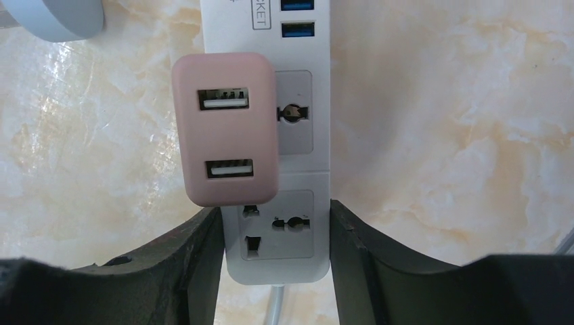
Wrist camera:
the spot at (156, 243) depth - 8.7 centimetres.
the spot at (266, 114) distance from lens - 8.5 centimetres.
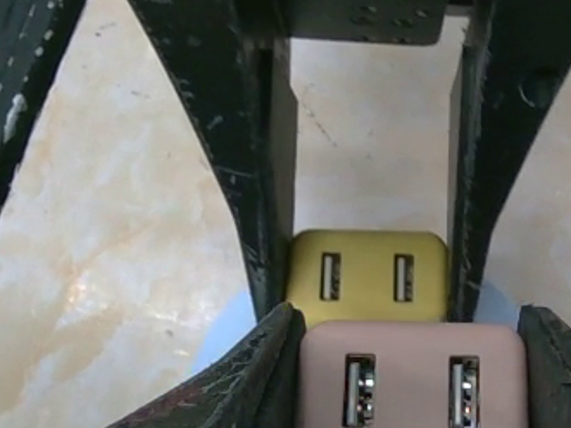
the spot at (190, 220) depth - 27.6 centimetres.
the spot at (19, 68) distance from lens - 30.3 centimetres.
